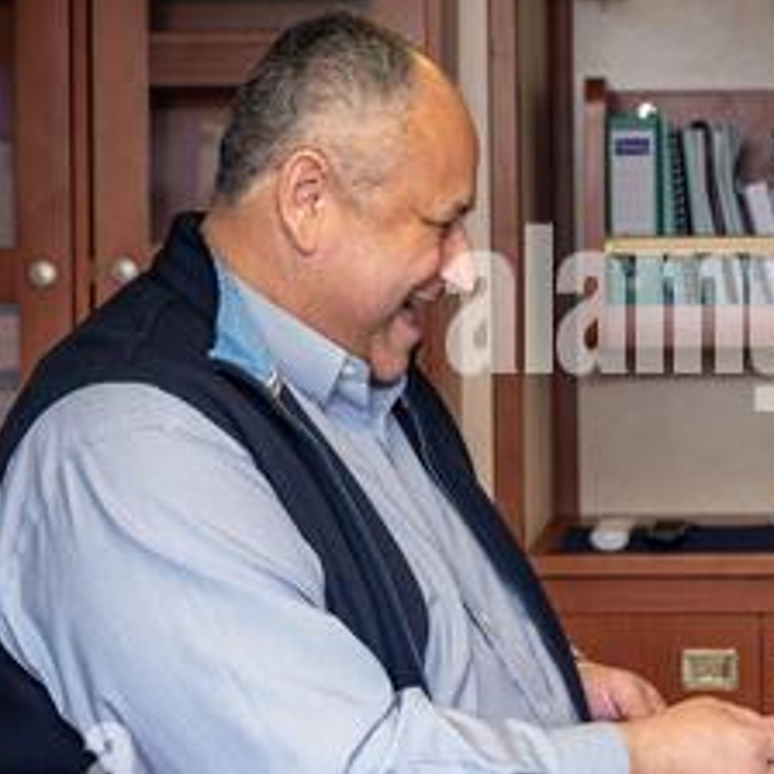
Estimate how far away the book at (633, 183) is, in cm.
313.3
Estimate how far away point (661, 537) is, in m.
3.06
